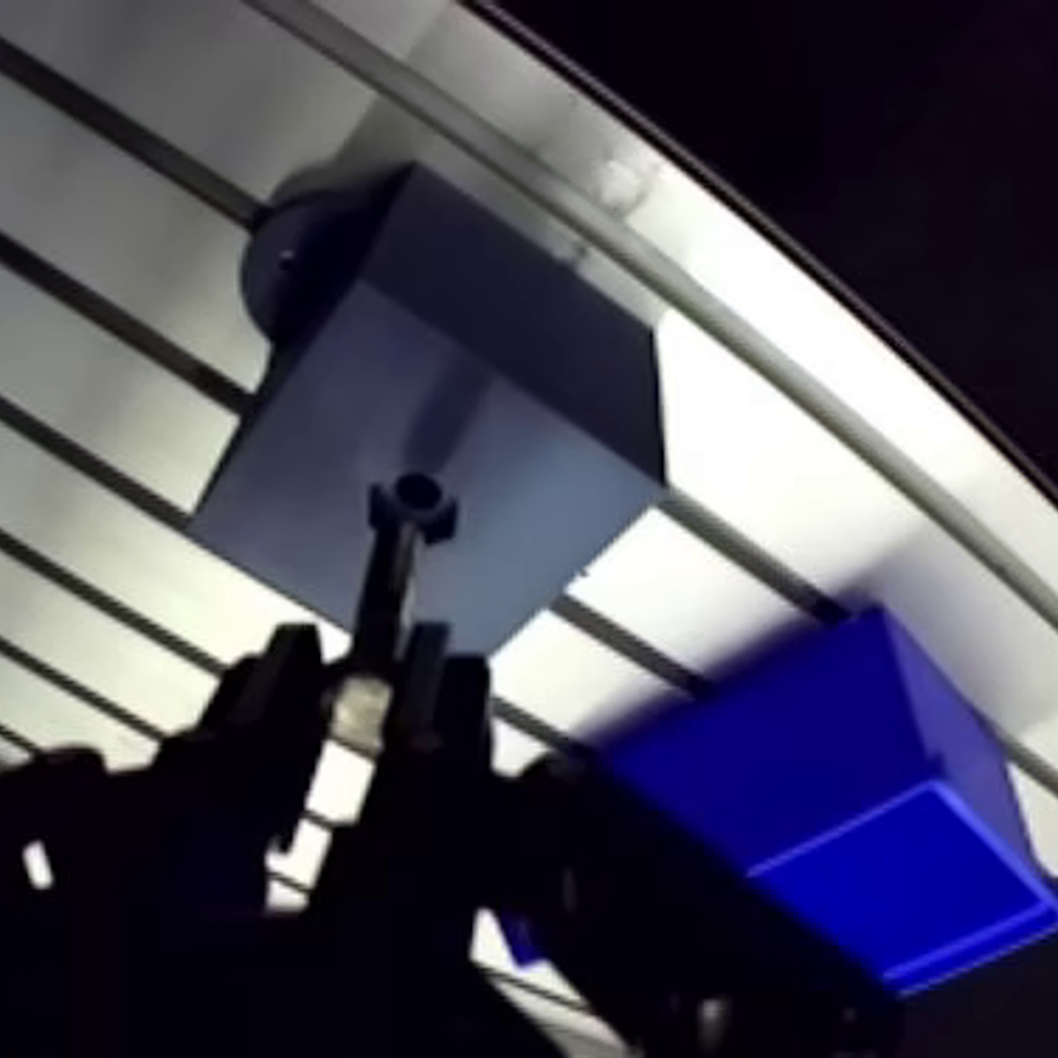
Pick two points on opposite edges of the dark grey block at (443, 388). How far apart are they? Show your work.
Real span ≈ 9.7 cm
Opposite edges: (301, 601), (537, 248)
Span in the image = √((537 − 301)² + (601 − 248)²) = 425 px
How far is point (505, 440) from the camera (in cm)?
20.8
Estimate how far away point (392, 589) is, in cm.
19.0
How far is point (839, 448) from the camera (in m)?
0.288
